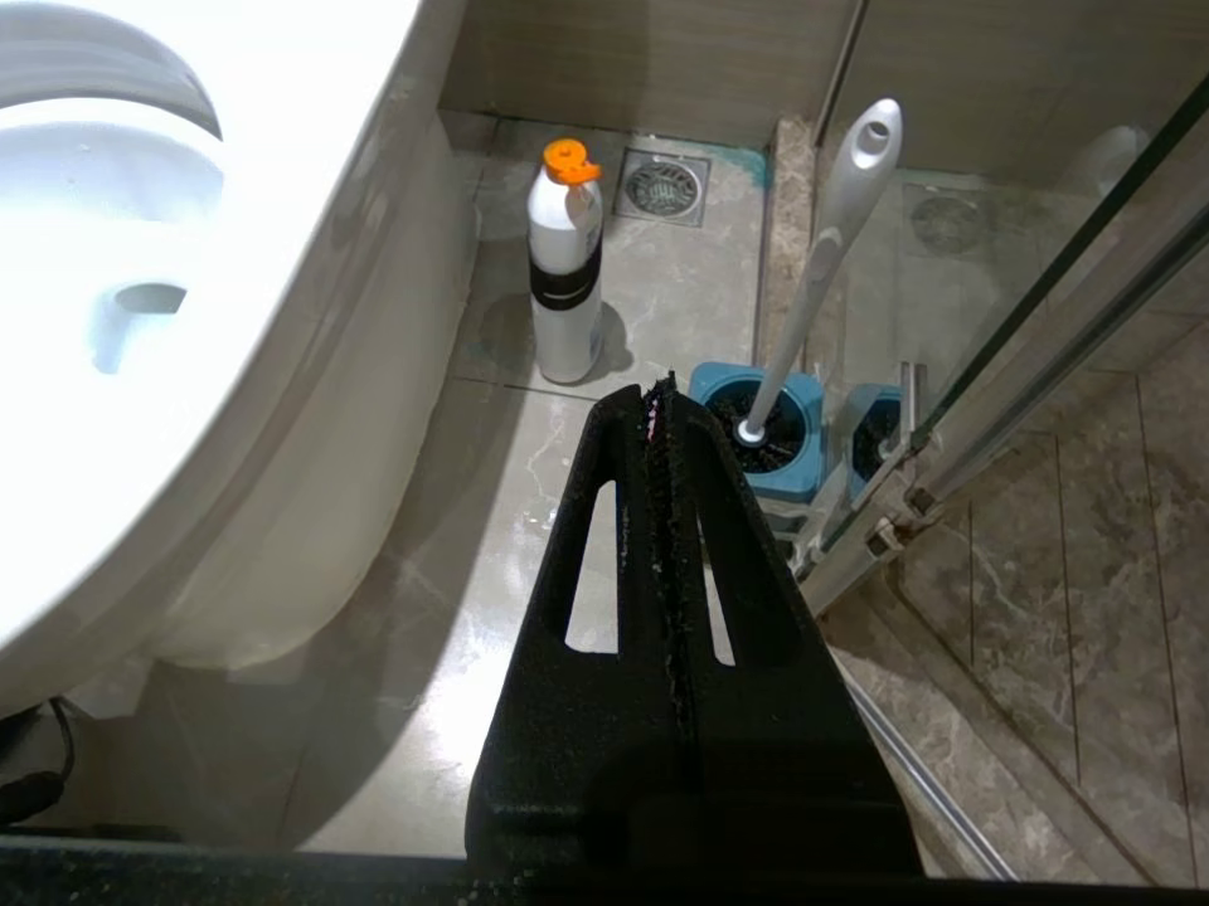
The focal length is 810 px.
Okay, the cleaner versus the toilet brush: which one's closer to the camera? -> the toilet brush
What width must the gripper clear to close on the cleaner in centimetres? Roughly is fine. -> 6 cm
